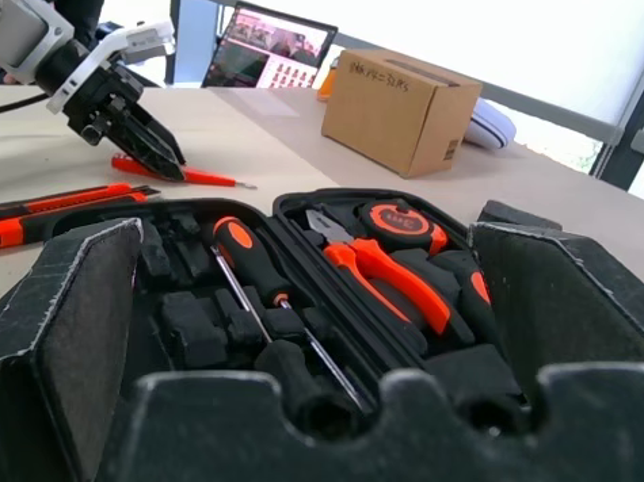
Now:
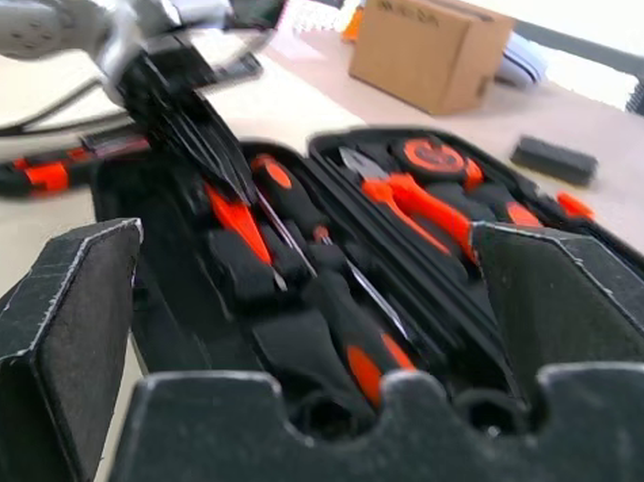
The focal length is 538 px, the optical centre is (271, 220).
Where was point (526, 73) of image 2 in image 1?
[495, 137]
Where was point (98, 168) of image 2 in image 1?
[55, 224]
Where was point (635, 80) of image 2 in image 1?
[601, 147]
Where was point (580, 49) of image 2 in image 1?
[547, 115]
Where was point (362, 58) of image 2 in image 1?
[334, 118]
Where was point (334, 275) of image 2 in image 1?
[289, 344]
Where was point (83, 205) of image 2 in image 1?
hidden
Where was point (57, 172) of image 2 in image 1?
[13, 227]
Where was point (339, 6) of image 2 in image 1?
[317, 65]
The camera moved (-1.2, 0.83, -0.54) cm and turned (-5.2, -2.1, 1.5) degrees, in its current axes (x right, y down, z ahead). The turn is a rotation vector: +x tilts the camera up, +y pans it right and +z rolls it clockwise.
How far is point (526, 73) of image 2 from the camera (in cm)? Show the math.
Same point in image 1: (495, 137)
Lens distortion: small
Corrected for the turn = (495, 137) rotated by (5.2, 2.1, -1.5) degrees = (520, 78)
Disparity in x = 520 - 526 = -6 px, too small to triangulate
Estimated depth ≈ 67.1 cm
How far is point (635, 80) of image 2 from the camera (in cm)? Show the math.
Same point in image 1: (601, 147)
Lens distortion: small
Corrected for the turn = (601, 147) rotated by (5.2, 2.1, -1.5) degrees = (632, 85)
Disparity in y = 85 - 80 = 5 px, too small to triangulate
Estimated depth ≈ 76.9 cm
